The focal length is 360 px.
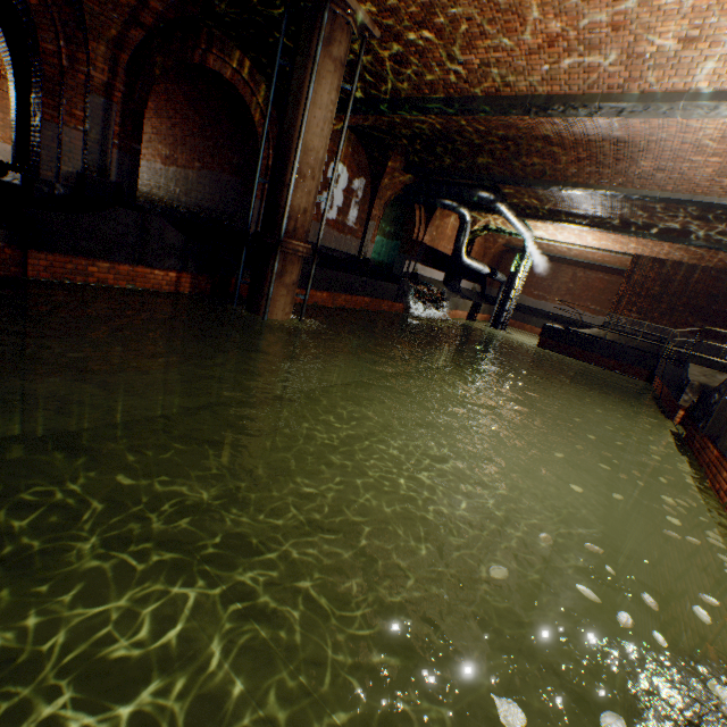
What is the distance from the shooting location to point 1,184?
27.9ft

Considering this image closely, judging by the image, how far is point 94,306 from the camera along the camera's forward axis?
6945 millimetres

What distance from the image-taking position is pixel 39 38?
6.70 metres

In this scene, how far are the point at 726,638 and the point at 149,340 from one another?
9.81 metres

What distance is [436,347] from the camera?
2105cm

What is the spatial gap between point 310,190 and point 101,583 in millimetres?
7829

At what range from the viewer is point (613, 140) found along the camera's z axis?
8.67m

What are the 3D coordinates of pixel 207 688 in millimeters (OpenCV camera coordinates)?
(-2083, 4340, 4848)

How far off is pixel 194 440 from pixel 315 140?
7335 mm

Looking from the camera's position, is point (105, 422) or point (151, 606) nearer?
point (151, 606)

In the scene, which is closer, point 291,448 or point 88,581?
point 88,581

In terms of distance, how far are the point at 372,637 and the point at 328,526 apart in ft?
8.60

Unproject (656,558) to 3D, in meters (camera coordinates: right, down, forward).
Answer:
(4.83, 3.22, 6.01)

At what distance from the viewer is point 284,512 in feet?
27.5

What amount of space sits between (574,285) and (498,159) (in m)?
20.9

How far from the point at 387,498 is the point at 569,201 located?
42.6ft

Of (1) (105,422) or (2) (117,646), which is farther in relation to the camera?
(1) (105,422)

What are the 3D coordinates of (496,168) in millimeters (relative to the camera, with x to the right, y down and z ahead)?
(4403, -6427, 11992)

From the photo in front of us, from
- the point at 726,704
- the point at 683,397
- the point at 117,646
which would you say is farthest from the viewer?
the point at 683,397

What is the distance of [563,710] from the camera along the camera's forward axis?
5098 millimetres

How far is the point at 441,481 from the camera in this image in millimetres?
11664

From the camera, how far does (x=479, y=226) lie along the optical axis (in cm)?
2219

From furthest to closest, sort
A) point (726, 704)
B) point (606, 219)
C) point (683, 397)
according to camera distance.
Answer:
point (606, 219), point (683, 397), point (726, 704)
